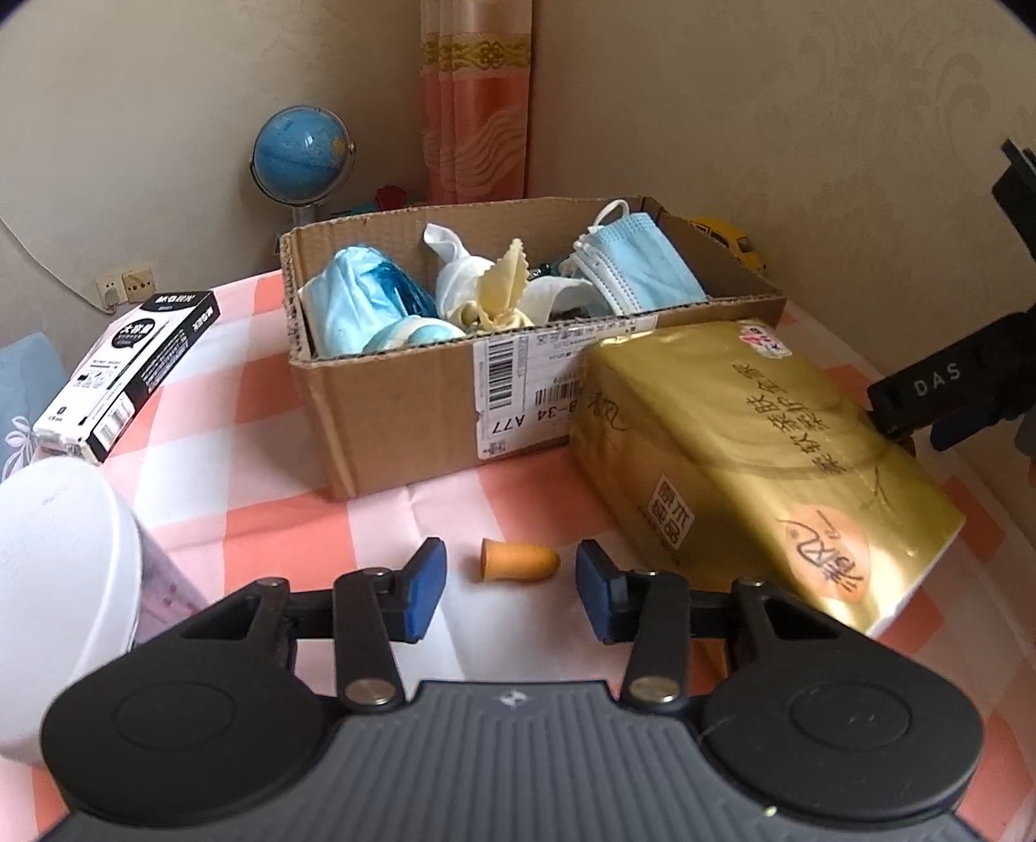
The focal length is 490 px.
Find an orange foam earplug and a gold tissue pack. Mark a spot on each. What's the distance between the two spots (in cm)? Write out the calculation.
Orange foam earplug: at (526, 562), depth ~ 16.0 cm
Gold tissue pack: at (731, 463), depth ~ 12.7 cm
Gap across the image ~ 6.7 cm
Depth gap = 16.0 - 12.7 = 3.3 cm
Straight-line distance = sqrt(gap across the image**2 + depth gap**2) = sqrt(6.7**2 + 3.3**2) = 7.5 cm
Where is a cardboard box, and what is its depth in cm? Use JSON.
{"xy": [405, 416], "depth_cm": 16.3}
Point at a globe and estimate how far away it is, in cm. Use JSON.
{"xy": [304, 150], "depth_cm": 74.2}
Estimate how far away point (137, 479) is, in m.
0.189
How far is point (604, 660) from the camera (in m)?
0.145
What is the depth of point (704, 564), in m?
0.133
